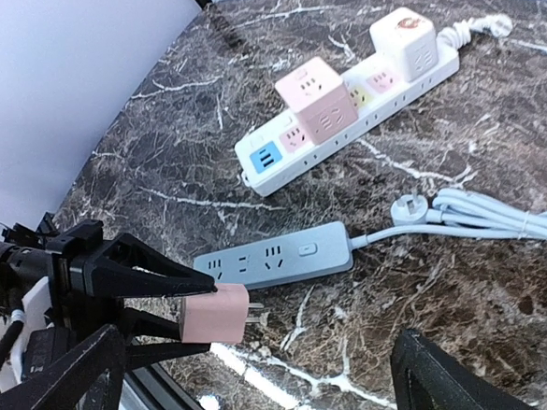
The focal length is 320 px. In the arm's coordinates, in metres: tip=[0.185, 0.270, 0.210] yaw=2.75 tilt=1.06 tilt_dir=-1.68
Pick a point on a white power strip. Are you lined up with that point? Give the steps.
White power strip: at (343, 134)
Spot straight below the gripper: (364, 351)
Gap right in the image ≈ 0.013 m (measured parallel to the ground, though from here the point appears left of the landing spot)
Gap up in the image ≈ 0.224 m
Image right, in the arm's axes = (cos(yaw), sin(yaw)) = (cos(2.75), sin(2.75)) = (-0.924, 0.382)
Image up, in the arm's axes = (-sin(yaw), cos(yaw)) = (-0.382, -0.924)
Move = gap right × image right + gap up × image up = 0.013 × (-0.924, 0.382) + 0.224 × (-0.382, -0.924) = (-0.098, -0.202) m
Goal = tip + move = (0.185, 0.270) + (-0.098, -0.202) = (0.087, 0.068) m
Distance to move = √((-0.098)² + (-0.202)²) = 0.225 m
Lined up (within 0.02 m)? 0.225 ≥ 0.02, so no
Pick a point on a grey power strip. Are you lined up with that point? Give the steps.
Grey power strip: at (274, 258)
Spot straight below the gripper: (364, 351)
Gap right in the image ≈ -0.075 m
Gap up in the image ≈ 0.097 m
Image right, in the arm's axes = (cos(yaw), sin(yaw)) = (cos(2.75), sin(2.75)) = (-0.924, 0.382)
Image up, in the arm's axes = (-sin(yaw), cos(yaw)) = (-0.382, -0.924)
Move = gap right × image right + gap up × image up = -0.075 × (-0.924, 0.382) + 0.097 × (-0.382, -0.924) = (0.032, -0.118) m
Goal = tip + move = (0.185, 0.270) + (0.032, -0.118) = (0.217, 0.152) m
Distance to move = √(0.032² + (-0.118)²) = 0.122 m
Lined up (within 0.02 m)? 0.122 ≥ 0.02, so no
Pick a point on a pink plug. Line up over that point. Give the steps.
Pink plug: at (216, 316)
Spot straight below the gripper: (364, 351)
Gap right in the image ≈ -0.071 m
Gap up in the image ≈ 0.026 m
Image right, in the arm's axes = (cos(yaw), sin(yaw)) = (cos(2.75), sin(2.75)) = (-0.924, 0.382)
Image up, in the arm's axes = (-sin(yaw), cos(yaw)) = (-0.382, -0.924)
Move = gap right × image right + gap up × image up = -0.071 × (-0.924, 0.382) + 0.026 × (-0.382, -0.924) = (0.056, -0.051) m
Goal = tip + move = (0.185, 0.270) + (0.056, -0.051) = (0.241, 0.219) m
Distance to move = √(0.056² + (-0.051)²) = 0.076 m
Already lined up (within 0.02 m)? 0.076 ≥ 0.02, so no
